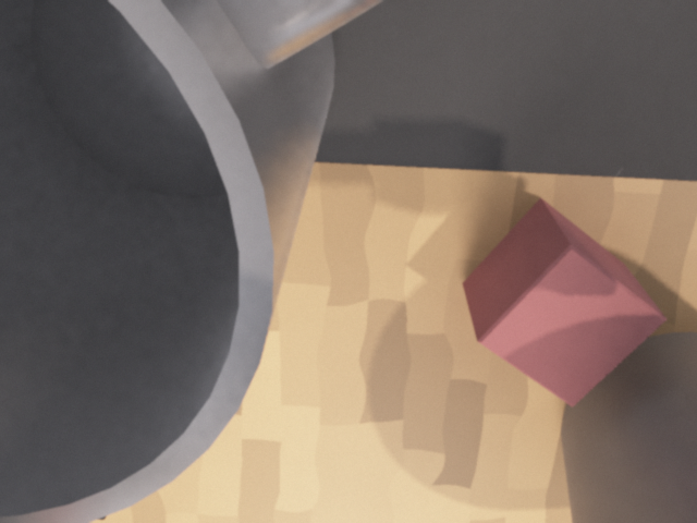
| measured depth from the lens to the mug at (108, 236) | 5.4 inches |
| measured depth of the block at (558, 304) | 5.6 inches |
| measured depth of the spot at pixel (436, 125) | 6.2 inches |
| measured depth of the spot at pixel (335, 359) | 7.3 inches |
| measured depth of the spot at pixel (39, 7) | 5.7 inches |
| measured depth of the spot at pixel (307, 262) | 6.8 inches |
